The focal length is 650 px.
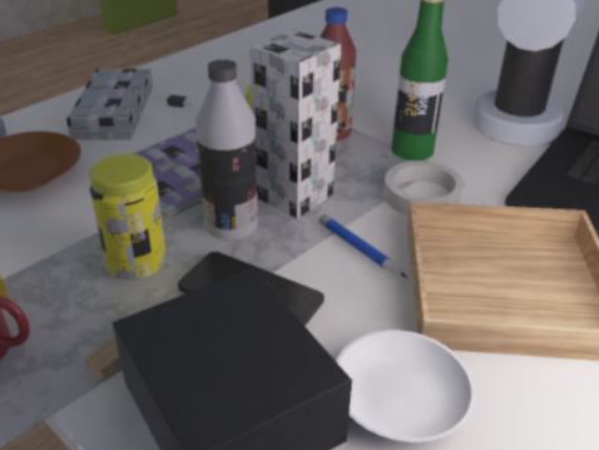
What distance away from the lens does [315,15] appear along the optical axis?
139.2cm

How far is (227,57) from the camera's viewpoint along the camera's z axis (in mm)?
1208

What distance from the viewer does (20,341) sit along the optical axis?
1.930 ft

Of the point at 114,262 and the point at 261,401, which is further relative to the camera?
the point at 114,262

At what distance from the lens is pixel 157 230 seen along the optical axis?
0.68 metres

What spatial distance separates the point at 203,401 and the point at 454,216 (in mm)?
408

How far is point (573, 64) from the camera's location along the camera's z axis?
118.7cm

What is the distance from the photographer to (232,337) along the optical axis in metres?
0.53

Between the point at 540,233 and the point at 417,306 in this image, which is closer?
the point at 417,306

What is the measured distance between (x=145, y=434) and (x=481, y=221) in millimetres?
447

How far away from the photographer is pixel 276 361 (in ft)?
1.69

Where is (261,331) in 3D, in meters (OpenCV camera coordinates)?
(-0.032, 0.088, 0.540)

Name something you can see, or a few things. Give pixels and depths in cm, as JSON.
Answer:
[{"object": "jar", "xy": [128, 216], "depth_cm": 64.8}, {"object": "box", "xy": [110, 104], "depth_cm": 97.0}]

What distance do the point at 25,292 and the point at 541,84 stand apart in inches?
28.36

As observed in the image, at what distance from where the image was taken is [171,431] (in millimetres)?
465

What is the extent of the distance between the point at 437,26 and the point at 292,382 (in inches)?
20.34

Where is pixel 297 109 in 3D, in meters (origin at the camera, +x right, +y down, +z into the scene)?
(-0.002, -0.126, 0.711)
